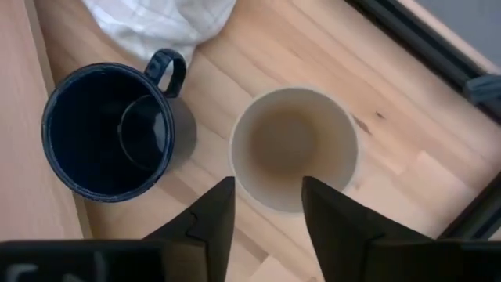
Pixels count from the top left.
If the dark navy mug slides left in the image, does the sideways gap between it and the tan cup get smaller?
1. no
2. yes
1. no

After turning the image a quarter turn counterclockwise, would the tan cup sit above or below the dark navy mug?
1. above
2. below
1. above

